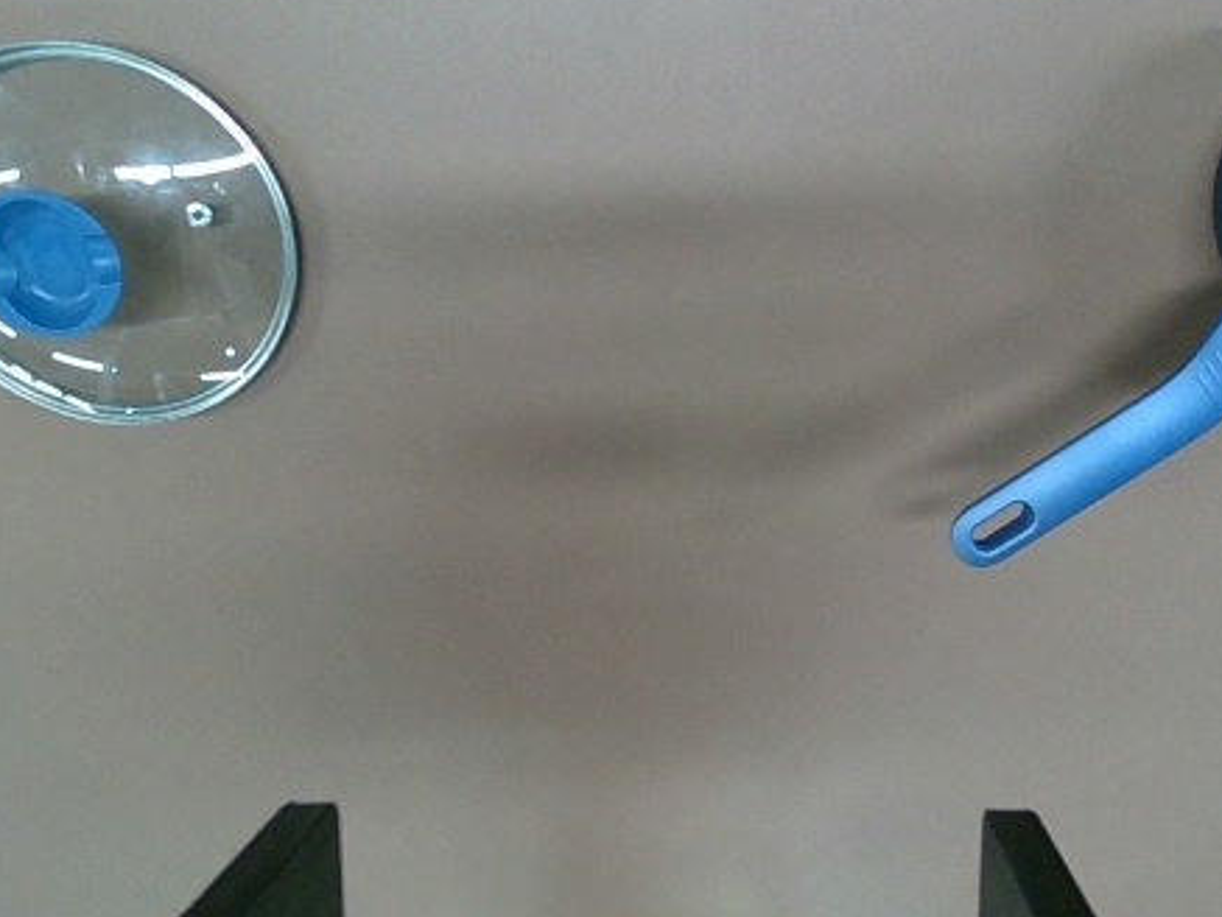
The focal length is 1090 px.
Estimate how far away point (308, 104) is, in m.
0.47
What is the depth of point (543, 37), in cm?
46.5
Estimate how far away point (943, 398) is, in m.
0.54
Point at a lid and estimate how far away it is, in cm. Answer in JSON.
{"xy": [96, 239], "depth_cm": 43.3}
